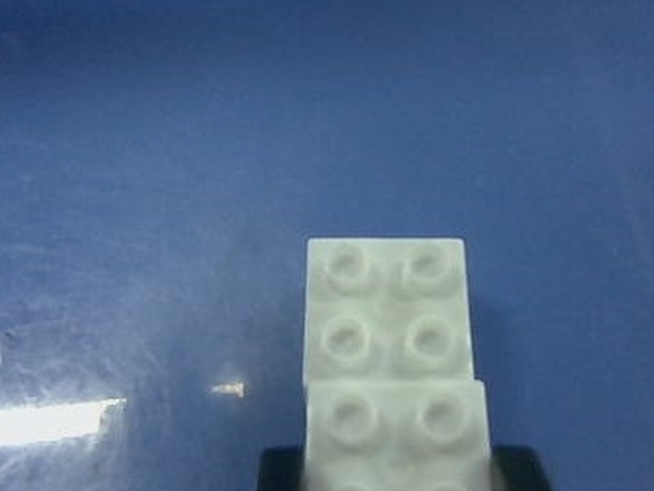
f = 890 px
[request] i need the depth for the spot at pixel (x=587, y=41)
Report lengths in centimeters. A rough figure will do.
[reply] Roughly 24 centimeters.
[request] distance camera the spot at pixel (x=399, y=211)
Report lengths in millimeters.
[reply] It's 211 millimeters away.
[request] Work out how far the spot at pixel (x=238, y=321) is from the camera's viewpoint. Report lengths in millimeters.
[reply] Roughly 199 millimeters.
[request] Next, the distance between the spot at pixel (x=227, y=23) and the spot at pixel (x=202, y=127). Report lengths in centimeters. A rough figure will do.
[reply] Estimated: 4 centimeters.
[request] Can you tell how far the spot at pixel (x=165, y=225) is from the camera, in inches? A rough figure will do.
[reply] The camera is 8 inches from the spot at pixel (x=165, y=225).
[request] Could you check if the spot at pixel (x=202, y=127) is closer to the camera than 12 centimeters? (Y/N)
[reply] N
